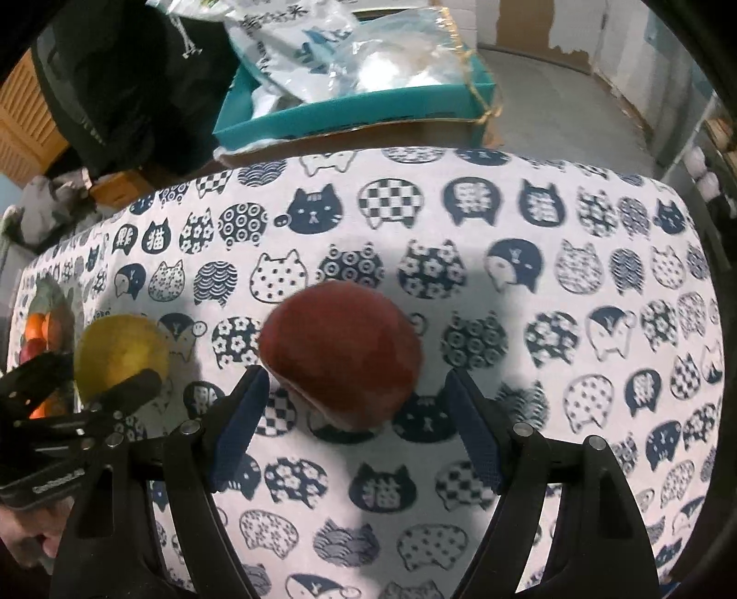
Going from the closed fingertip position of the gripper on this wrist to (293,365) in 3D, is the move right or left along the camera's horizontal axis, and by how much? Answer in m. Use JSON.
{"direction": "left", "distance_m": 0.025}

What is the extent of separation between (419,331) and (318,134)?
26.9cm

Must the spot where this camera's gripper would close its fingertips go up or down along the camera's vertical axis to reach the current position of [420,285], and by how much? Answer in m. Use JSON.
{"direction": "up", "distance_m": 0.044}

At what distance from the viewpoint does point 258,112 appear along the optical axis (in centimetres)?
33.1

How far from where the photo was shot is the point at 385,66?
0.865 ft

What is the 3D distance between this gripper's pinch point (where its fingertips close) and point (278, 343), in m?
0.043

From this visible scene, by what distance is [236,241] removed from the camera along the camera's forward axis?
0.193 metres

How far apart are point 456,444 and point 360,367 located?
0.088 m

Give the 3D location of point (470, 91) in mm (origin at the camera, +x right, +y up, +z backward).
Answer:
(129, 234, -240)

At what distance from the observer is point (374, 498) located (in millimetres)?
136

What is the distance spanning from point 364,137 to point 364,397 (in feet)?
1.022

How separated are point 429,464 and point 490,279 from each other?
115mm

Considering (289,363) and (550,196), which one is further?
(550,196)

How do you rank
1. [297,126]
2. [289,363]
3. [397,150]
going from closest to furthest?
[289,363] → [397,150] → [297,126]

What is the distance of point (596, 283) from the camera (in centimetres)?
14.1

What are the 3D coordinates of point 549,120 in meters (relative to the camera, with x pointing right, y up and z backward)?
(0.664, 0.611, -0.665)

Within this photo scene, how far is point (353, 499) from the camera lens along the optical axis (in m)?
0.138

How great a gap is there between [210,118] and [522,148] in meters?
0.816

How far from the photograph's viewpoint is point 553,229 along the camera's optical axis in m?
0.151

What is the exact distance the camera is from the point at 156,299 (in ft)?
0.633

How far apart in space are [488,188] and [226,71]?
0.466 m

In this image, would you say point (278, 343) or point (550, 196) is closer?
point (278, 343)

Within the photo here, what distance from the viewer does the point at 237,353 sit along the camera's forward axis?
17.6 cm

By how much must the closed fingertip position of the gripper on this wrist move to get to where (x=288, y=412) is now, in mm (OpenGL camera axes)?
(-42, -33, -31)

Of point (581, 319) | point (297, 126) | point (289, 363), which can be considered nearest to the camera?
point (289, 363)

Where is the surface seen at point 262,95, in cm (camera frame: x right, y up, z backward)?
(-14.4, 31.3, -34.0)

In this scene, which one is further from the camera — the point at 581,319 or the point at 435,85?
the point at 435,85
